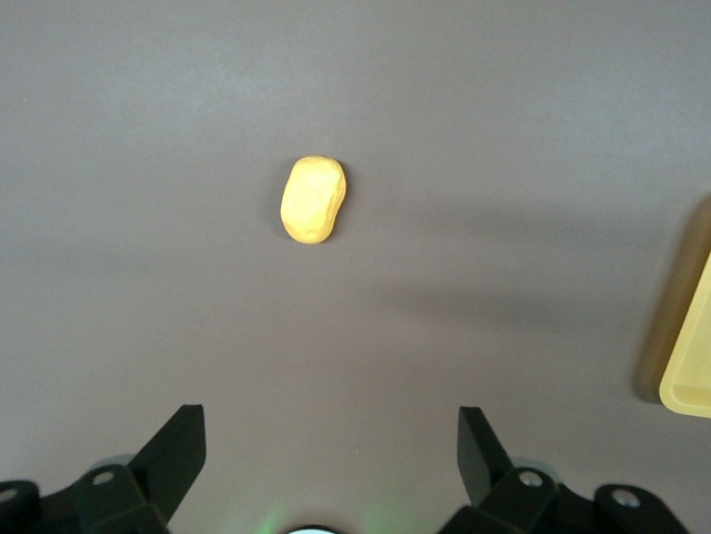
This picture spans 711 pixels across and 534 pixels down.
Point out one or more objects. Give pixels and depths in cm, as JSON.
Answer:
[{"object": "potato", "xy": [312, 199], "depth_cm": 43.9}]

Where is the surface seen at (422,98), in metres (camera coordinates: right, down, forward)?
(0.067, -0.181, 0.448)

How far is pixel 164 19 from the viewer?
0.44 meters

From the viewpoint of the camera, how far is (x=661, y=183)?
45.5 centimetres

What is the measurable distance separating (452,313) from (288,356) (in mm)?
210

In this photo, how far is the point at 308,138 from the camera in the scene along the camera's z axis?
1.531ft

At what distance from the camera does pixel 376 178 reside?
18.64 inches

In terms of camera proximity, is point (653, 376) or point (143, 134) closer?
point (143, 134)

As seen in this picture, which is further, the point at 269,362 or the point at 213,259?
the point at 269,362

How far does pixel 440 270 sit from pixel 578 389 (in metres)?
0.23

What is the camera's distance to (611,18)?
1.365 ft

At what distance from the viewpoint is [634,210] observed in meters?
0.47

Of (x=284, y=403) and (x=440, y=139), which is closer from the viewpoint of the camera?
(x=440, y=139)

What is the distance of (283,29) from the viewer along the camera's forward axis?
0.44 metres

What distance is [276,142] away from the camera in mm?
470

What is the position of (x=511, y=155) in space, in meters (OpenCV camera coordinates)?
(0.163, -0.124, 0.457)

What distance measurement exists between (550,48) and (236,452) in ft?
2.01

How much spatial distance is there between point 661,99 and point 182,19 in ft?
1.63
